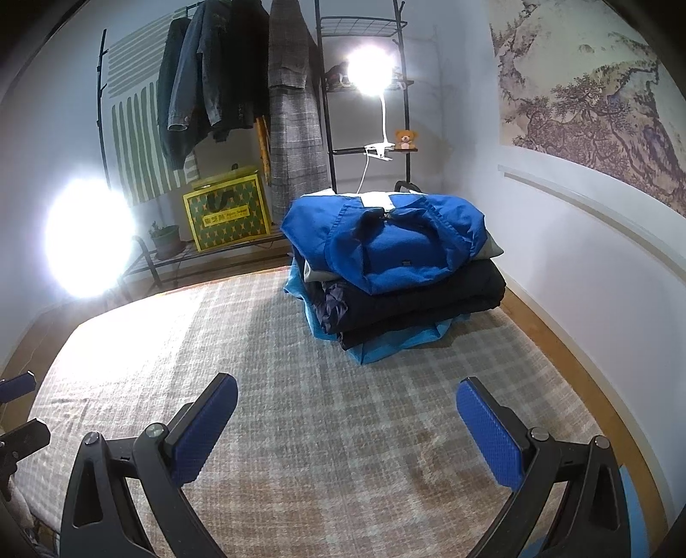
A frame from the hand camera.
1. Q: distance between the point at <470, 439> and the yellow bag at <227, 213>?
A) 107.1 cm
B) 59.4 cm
A)
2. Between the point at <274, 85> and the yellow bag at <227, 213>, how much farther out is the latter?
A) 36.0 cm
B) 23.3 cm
A)
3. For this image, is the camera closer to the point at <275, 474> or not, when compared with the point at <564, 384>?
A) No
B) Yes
B)
